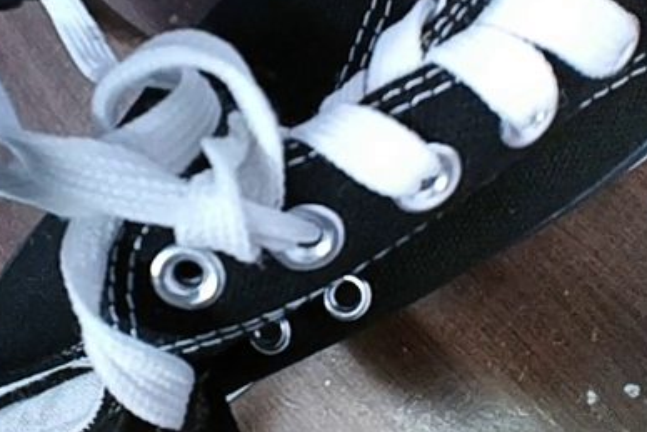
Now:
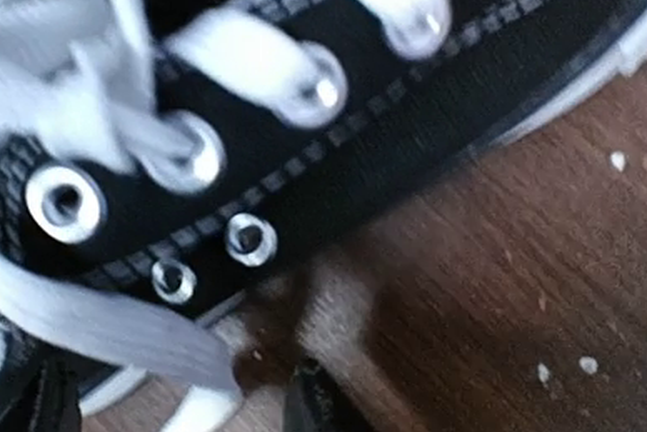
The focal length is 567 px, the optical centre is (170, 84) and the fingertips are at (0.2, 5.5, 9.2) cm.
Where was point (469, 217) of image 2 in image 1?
[533, 258]
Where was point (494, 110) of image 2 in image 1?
[578, 180]
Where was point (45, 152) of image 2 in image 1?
[174, 241]
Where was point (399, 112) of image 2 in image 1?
[495, 185]
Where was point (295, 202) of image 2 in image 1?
[394, 265]
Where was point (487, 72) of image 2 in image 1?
[577, 149]
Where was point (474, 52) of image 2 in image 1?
[567, 130]
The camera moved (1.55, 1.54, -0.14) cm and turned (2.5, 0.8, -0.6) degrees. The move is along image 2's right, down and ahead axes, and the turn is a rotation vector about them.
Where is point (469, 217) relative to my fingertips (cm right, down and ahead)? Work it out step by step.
Same point in image 1: (533, 258)
Lens distortion: too large to triangulate
Depth ≈ 10.1 cm
Right of the camera ≈ 6.0 cm
Down from the camera ≈ 2.7 cm
Offset = (right, down, depth) − fingertips = (6.0, 2.7, 10.1) − (0.2, 5.5, 9.2) = (5.8, -2.8, 0.9) cm
Between the fingers? no
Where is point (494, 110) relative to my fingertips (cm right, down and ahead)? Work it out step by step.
Same point in image 1: (578, 180)
Lens distortion: too large to triangulate
Depth ≈ 7.4 cm
Right of the camera ≈ 4.8 cm
Down from the camera ≈ 0.4 cm
Offset = (right, down, depth) − fingertips = (4.8, 0.4, 7.4) − (0.2, 5.5, 9.2) = (4.6, -5.1, -1.8) cm
Between the fingers? no
